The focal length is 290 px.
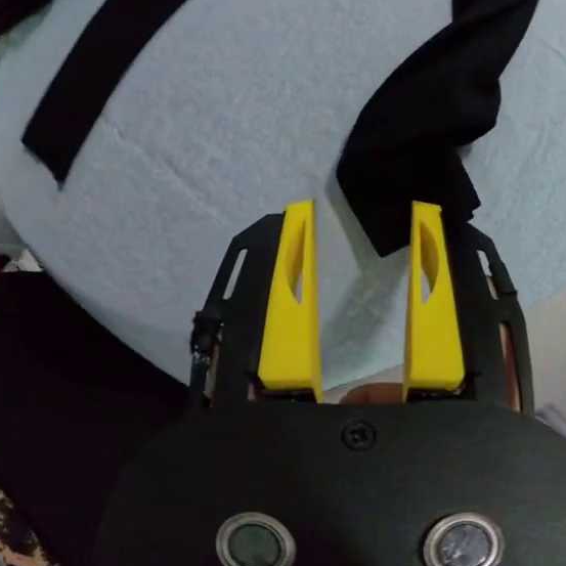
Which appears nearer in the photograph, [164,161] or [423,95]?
[423,95]

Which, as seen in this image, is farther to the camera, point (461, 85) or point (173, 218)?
point (173, 218)

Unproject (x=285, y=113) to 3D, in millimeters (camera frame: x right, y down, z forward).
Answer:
(-5, -166, 256)

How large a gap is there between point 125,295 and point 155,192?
0.130m

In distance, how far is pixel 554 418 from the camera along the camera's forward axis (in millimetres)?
1079

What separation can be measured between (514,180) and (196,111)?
0.351m

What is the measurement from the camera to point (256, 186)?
0.276 meters

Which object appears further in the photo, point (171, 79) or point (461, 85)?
point (171, 79)

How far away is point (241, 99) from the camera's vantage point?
265 mm

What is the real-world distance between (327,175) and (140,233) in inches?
8.76

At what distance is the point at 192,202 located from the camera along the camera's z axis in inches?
11.67

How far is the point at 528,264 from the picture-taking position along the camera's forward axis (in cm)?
22.2

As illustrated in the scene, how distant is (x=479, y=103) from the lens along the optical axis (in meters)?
0.185

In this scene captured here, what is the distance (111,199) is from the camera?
12.87 inches

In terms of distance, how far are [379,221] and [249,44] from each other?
0.807 feet

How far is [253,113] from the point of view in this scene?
264 millimetres

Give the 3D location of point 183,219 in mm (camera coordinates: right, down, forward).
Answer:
(-108, -63, 303)

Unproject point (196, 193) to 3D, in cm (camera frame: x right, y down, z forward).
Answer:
(-9.5, -8.9, 29.4)

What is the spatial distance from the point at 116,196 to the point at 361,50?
329 mm

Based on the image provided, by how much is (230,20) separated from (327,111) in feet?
0.589

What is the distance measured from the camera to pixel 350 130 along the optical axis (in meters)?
0.243
